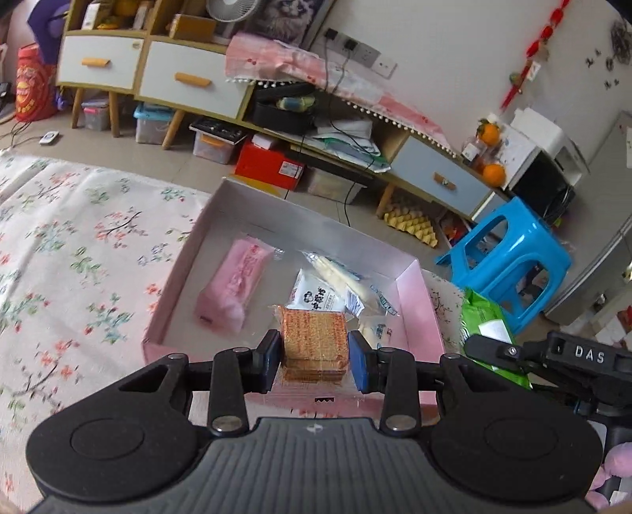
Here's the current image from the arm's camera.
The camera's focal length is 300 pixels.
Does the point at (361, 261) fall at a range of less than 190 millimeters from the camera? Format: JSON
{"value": false}

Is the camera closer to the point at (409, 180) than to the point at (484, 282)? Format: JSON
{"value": false}

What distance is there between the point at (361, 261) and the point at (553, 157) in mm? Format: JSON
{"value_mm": 1154}

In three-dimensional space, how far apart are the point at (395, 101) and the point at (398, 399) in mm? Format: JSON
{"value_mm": 1032}

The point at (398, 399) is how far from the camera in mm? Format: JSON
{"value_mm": 69}

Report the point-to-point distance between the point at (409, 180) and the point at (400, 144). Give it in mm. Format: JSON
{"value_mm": 153}

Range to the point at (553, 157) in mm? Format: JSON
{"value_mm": 849}

